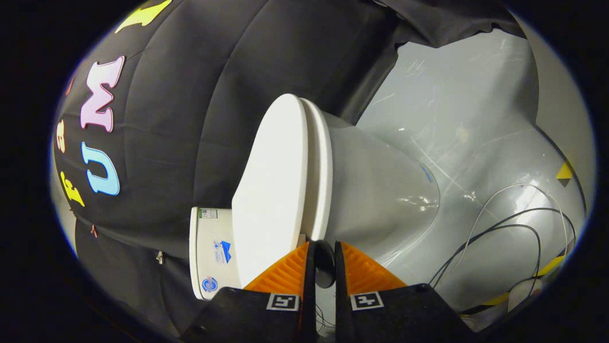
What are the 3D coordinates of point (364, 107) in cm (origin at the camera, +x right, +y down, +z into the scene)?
(25.0, -31.6, 73.0)

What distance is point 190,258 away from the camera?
1.323 ft

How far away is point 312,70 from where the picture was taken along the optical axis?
591 mm

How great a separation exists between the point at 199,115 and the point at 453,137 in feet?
2.761

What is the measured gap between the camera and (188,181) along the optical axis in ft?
2.403

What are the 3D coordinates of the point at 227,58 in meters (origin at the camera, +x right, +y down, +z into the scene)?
(-0.267, -0.420, 0.470)

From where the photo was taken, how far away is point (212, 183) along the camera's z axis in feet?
2.580

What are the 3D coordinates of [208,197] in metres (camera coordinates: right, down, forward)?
(-0.474, 0.146, 0.831)

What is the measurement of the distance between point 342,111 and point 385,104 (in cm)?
18.6

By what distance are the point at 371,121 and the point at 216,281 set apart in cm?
85.1

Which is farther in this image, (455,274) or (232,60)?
(232,60)

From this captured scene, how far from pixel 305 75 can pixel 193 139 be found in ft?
1.648

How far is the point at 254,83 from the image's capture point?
56.8cm

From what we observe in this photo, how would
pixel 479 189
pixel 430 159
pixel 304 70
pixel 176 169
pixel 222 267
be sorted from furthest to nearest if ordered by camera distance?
1. pixel 176 169
2. pixel 304 70
3. pixel 430 159
4. pixel 222 267
5. pixel 479 189

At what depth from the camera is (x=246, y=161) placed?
0.775 meters

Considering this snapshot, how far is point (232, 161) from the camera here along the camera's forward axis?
75.1cm

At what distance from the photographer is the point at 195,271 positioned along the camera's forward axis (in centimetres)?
37.7

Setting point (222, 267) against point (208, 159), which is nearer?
point (222, 267)

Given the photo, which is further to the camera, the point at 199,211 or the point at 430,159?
the point at 199,211

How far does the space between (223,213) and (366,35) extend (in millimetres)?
929

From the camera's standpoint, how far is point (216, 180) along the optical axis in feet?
2.581

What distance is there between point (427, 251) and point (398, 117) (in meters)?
0.534

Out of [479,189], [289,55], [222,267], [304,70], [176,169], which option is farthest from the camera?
[176,169]
